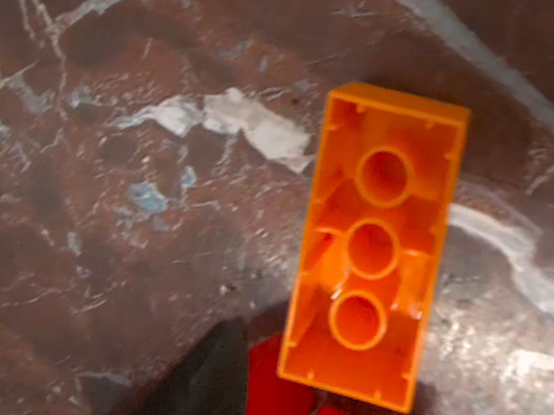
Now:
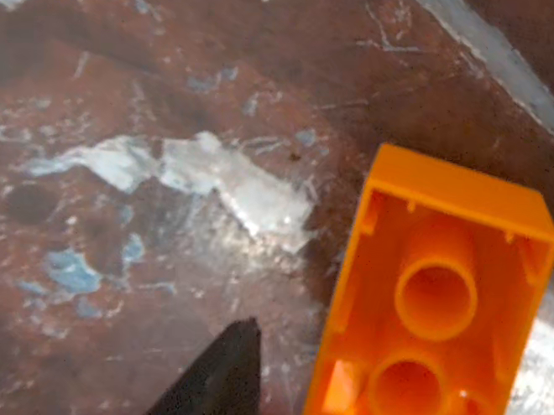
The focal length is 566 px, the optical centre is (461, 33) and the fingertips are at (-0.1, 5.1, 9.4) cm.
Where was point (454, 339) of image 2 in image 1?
[400, 205]
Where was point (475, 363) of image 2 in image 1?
[417, 223]
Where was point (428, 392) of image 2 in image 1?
[386, 249]
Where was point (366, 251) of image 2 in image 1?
[333, 144]
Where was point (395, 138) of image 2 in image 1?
[363, 79]
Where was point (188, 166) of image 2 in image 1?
[222, 113]
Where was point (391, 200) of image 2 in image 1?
[346, 105]
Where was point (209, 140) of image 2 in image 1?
[235, 93]
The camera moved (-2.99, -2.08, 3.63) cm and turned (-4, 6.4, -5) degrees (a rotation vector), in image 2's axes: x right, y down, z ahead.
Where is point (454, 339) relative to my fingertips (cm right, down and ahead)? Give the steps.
Same point in image 1: (400, 205)
Lens distortion: small
With the camera's turn undone = (400, 205) rotated by (4, -6.4, 5) degrees = (324, 157)
Shift in y = 157 − 339 = -182 px
Pixels from centre = 157 − 33 = 124 px
Depth = (focal length × move down − pixels from centre × move ahead) ÷ shift = (566 × (-2.08) − 124 × 3.63) ÷ (-182) = (-1177.28 − 450.12) ÷ (-182) = -1627.4 ÷ (-182) = 8.9 cm
Right of the camera ≈ -0.1 cm
Down from the camera ≈ 4.5 cm
From the fingertips = (right, down, depth) − fingertips = (-0.1, 4.5, 8.9) − (-0.1, 5.1, 9.4) = (0.0, -0.6, -0.5) cm
Between the fingers? yes
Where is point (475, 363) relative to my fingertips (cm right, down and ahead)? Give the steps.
Same point in image 1: (417, 223)
Lens distortion: small
With the camera's turn undone = (417, 223) rotated by (4, -6.4, 5) degrees = (339, 175)
Shift in y = 175 − 363 = -188 px
Pixels from centre = 175 − 33 = 142 px
Depth = (focal length × move down − pixels from centre × move ahead) ÷ shift = (566 × (-2.08) − 142 × 3.63) ÷ (-188) = (-1177.28 − 515.46) ÷ (-188) = -1692.74 ÷ (-188) = 9.0 cm
Right of the camera ≈ 0.2 cm
Down from the camera ≈ 4.9 cm
From the fingertips = (right, down, depth) − fingertips = (0.2, 4.9, 9.0) − (-0.1, 5.1, 9.4) = (0.3, -0.2, -0.4) cm
Between the fingers? yes
